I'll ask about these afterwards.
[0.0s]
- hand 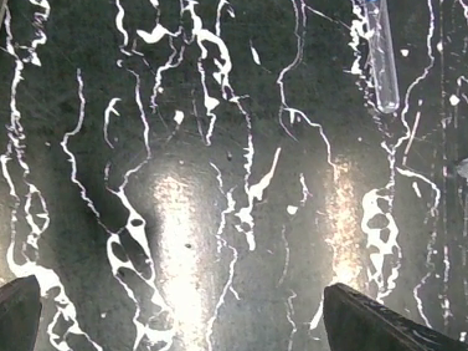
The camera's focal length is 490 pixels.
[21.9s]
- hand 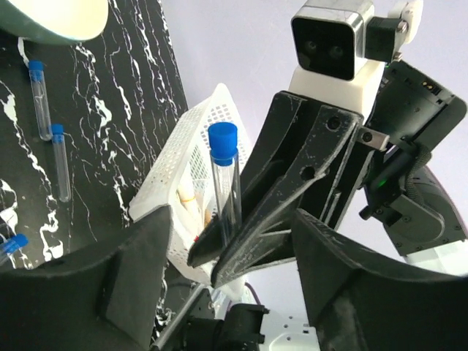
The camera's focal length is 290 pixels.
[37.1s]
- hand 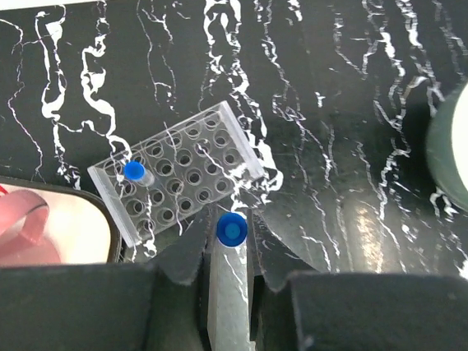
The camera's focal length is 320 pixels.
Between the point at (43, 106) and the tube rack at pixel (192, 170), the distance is 15.1cm.
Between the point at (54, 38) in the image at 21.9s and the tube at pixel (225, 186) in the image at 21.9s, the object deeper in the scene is the point at (54, 38) in the image at 21.9s.
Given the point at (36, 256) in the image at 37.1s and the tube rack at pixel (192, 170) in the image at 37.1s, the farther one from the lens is the tube rack at pixel (192, 170) in the image at 37.1s.
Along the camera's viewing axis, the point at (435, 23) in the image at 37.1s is 35.5cm out.
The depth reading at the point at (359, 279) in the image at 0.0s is 32.3cm.
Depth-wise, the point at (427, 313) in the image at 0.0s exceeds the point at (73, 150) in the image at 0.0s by 7.3cm.
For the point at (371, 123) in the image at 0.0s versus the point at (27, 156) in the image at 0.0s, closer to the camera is the point at (27, 156) in the image at 0.0s.
